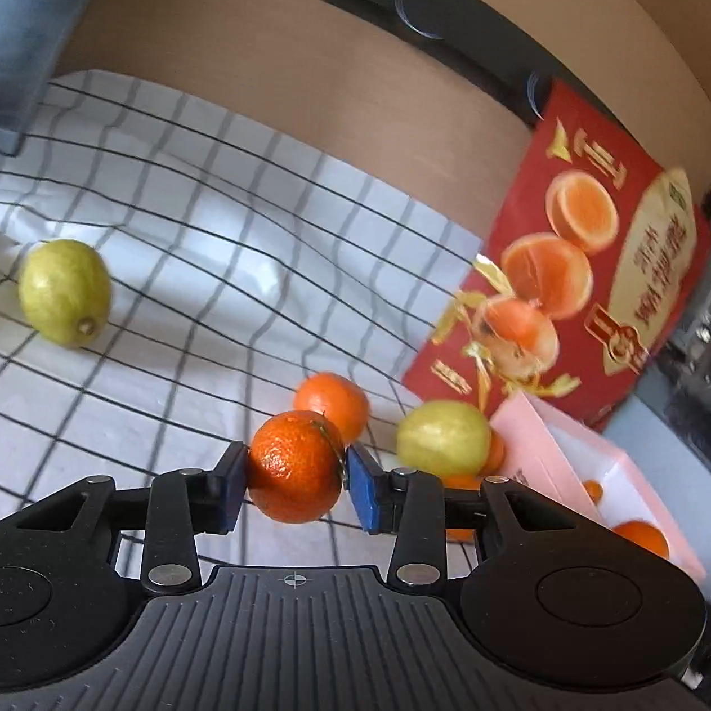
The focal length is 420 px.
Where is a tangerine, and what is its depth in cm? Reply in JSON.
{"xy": [293, 473], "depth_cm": 13.8}
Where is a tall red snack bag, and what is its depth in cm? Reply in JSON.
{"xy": [584, 274], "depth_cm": 30.8}
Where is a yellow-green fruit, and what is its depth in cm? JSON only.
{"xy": [65, 282], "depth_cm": 19.9}
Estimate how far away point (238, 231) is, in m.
0.319
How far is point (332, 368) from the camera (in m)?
0.360
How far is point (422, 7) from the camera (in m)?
0.265
